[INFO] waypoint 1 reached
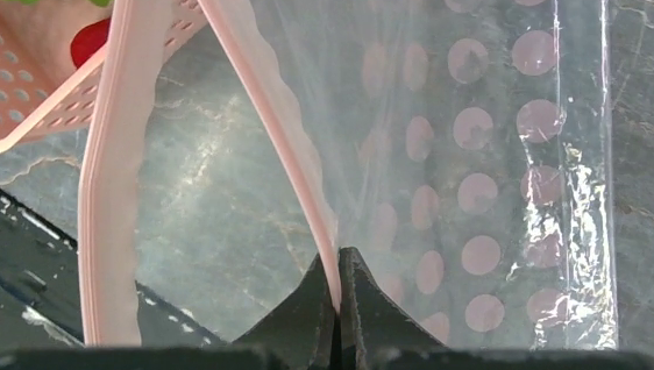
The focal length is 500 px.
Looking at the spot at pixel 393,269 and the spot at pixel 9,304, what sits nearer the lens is the spot at pixel 393,269.
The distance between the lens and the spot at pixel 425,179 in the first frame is 31.6 centimetres.
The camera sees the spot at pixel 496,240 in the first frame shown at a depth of 31.6 centimetres.
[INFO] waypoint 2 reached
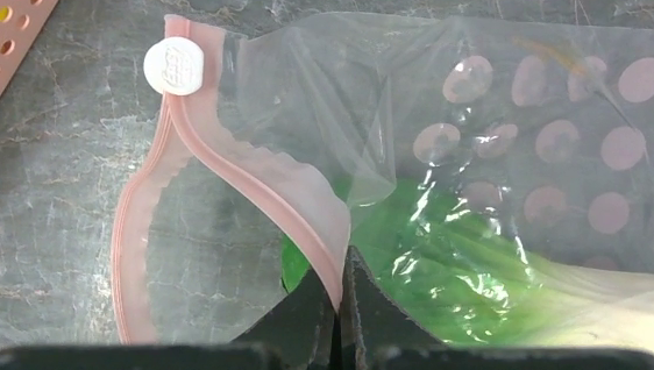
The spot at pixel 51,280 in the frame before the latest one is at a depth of 37.1 centimetres.
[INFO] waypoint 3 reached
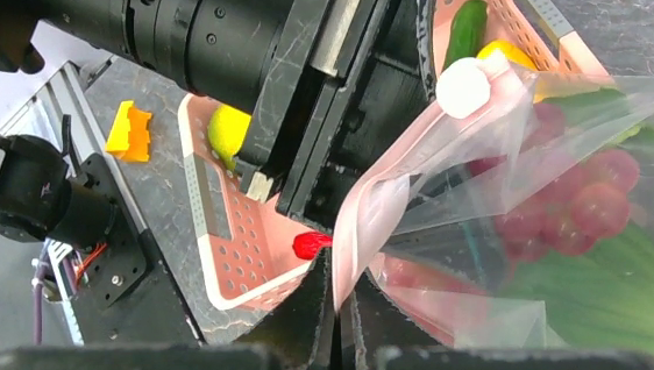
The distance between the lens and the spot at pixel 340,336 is 8.5 centimetres.
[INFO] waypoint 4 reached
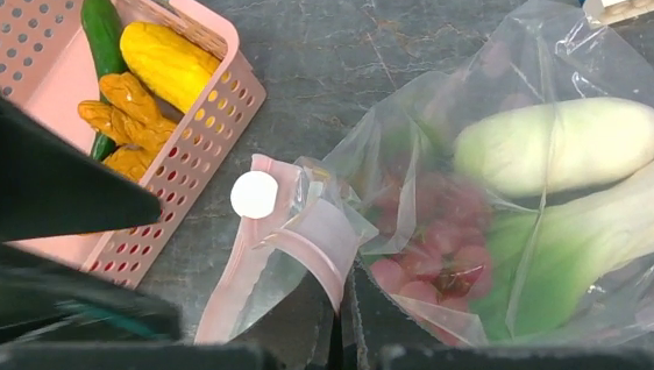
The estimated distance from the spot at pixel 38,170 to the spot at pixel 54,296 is 8.7 centimetres.
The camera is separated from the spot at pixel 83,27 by 41.7 centimetres.
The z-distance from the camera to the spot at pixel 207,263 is 38.4 centimetres.
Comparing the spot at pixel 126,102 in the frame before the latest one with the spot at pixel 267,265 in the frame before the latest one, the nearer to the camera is the spot at pixel 267,265 in the frame before the latest one.
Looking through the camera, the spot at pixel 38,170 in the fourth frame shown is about 21.6 centimetres away.
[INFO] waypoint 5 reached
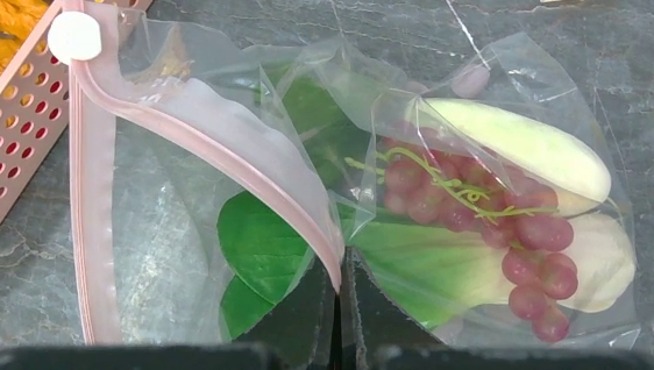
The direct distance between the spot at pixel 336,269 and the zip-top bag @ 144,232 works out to 24.6 centimetres.
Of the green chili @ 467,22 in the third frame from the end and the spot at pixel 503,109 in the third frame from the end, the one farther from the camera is the green chili @ 467,22 in the third frame from the end.
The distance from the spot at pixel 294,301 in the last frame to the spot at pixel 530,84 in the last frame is 30.0 centimetres.
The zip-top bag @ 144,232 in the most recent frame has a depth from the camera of 33.6 centimetres.
